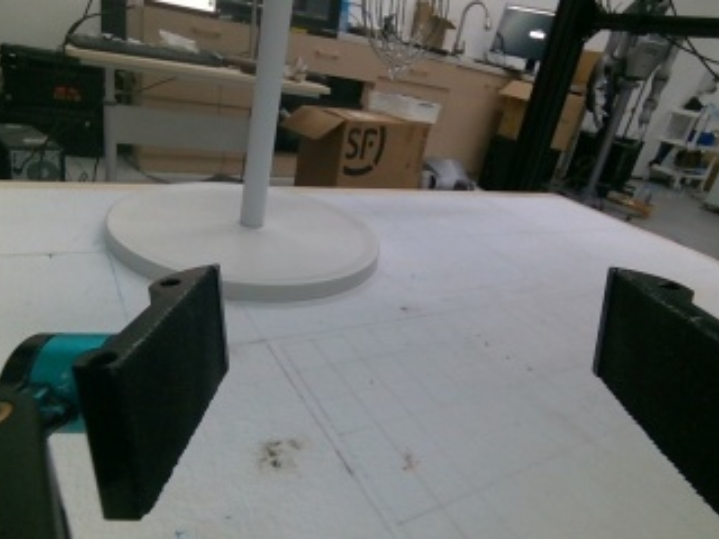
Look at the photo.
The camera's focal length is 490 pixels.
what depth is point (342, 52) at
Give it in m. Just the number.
2.76
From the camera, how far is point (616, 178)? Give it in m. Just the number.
3.82
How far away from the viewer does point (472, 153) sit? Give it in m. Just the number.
3.54
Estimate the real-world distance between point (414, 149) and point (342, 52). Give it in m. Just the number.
0.97
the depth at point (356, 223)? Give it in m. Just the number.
0.44
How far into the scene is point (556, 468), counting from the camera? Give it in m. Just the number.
0.23
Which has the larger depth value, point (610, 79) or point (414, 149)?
point (610, 79)
